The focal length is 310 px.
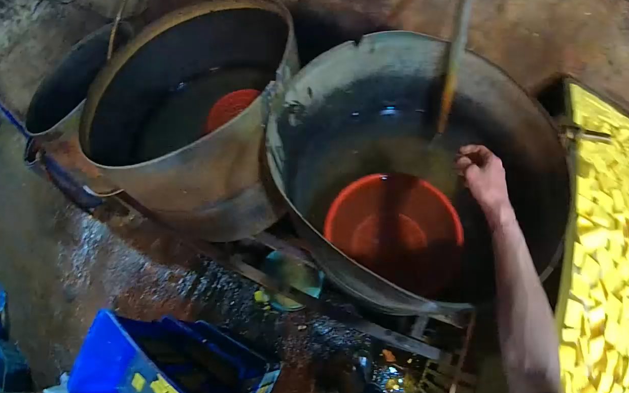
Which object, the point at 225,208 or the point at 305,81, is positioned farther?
the point at 225,208

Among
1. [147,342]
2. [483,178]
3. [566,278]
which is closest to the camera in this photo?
[483,178]

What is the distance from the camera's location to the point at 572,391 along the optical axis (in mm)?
363

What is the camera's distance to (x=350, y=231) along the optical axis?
2.460 ft

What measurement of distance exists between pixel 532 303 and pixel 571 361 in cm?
31.4

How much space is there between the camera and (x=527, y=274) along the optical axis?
12.45 inches

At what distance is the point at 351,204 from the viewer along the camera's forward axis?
71.9 centimetres

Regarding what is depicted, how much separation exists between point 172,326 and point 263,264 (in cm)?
55.8

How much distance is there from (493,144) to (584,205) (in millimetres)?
317

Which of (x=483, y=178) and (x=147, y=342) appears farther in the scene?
(x=147, y=342)

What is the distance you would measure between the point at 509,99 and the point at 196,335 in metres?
1.09

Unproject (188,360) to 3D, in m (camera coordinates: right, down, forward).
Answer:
(-0.350, 0.420, 0.699)

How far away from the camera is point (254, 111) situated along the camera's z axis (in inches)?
21.57

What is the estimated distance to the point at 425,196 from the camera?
69.2cm

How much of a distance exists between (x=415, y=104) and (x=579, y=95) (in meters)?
0.55

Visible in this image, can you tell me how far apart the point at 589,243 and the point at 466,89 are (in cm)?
48.6

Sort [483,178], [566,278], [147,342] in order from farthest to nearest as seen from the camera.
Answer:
1. [147,342]
2. [566,278]
3. [483,178]

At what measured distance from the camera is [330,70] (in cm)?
66.5

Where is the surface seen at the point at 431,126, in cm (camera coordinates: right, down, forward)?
(34.6, -21.7, 88.0)

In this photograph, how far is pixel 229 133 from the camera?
536mm

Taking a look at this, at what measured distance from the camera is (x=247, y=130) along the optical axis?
557 mm

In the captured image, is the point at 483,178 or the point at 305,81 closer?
the point at 483,178

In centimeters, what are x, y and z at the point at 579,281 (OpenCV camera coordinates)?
(55.2, 17.2, 46.5)
